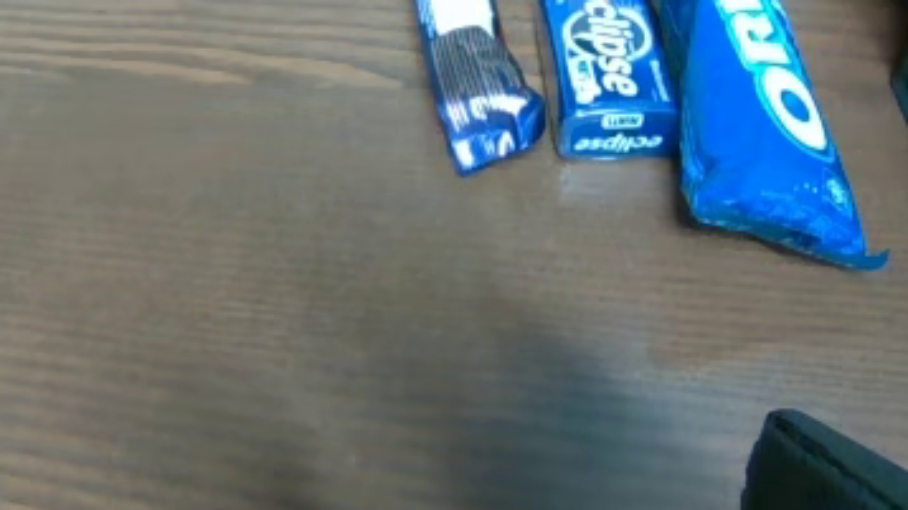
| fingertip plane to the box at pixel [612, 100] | 7.2 inches |
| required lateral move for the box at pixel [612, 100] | right |
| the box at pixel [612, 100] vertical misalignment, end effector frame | 1.2 inches down |
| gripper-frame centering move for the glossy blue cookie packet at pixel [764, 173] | 4.5 inches to the right and 1.3 inches down |
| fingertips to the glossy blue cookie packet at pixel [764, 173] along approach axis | 5.4 inches |
